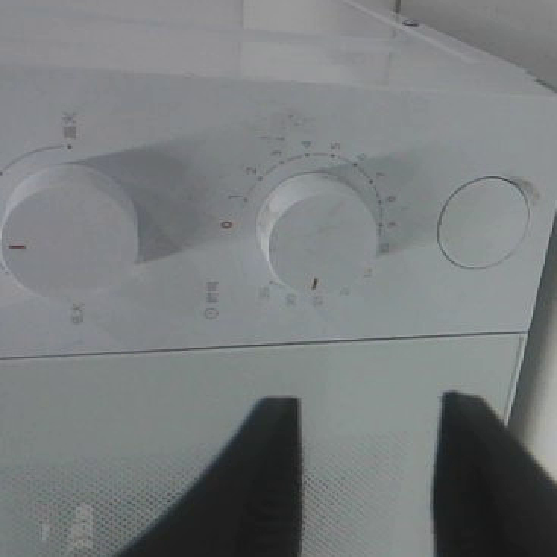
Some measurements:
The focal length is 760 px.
is the round white control dial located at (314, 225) left or right of the round button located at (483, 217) in this picture? -> left
is the round white control dial more than 16 mm across
(yes/no) -> yes
